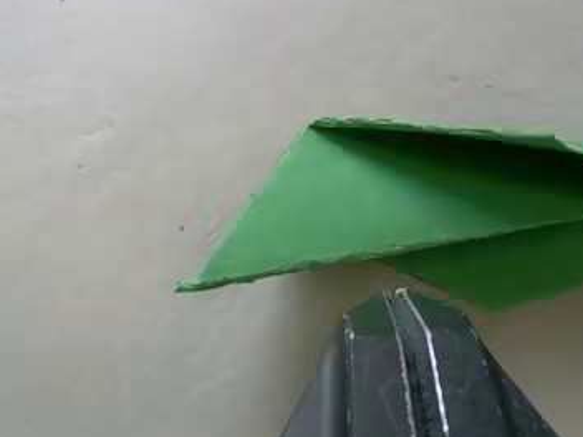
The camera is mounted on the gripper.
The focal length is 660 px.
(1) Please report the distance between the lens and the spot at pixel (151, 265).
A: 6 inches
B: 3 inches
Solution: A
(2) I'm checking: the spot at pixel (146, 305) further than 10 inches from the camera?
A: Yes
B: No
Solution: B
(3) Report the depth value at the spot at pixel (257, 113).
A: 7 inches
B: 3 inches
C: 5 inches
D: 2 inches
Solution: A
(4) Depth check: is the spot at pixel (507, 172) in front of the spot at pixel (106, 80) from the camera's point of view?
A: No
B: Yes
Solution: B
